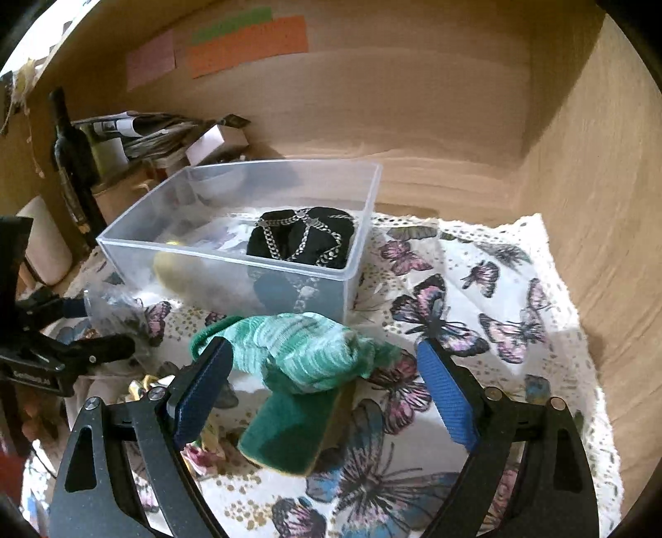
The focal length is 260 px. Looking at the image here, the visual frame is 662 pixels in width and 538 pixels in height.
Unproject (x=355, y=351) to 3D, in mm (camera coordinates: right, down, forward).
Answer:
(12, 30, 96)

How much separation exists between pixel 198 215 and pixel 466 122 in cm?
39.5

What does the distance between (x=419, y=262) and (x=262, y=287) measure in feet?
0.476

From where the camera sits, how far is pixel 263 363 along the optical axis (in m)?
0.115

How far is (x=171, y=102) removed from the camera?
12.41 inches

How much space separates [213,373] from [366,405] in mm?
92

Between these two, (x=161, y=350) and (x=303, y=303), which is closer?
(x=303, y=303)

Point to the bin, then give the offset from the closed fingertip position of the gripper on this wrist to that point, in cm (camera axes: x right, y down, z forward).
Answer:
(232, 265), offset (-5.4, -4.2, 1.2)

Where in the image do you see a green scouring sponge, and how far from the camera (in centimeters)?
(289,434), 10.3 centimeters

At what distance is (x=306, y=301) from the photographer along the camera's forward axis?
0.149 meters

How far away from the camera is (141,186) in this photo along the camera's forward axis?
0.789 feet

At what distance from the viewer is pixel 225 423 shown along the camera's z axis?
0.132m

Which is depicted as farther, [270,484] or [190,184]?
[190,184]

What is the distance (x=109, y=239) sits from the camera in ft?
0.571

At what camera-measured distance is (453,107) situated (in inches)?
10.13

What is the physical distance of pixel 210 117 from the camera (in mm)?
336

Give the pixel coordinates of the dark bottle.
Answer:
[70, 157]

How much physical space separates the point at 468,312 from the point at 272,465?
0.566 ft

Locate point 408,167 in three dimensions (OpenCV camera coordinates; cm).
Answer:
(12.2, -15.6, 33.7)

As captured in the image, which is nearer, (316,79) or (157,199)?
(157,199)
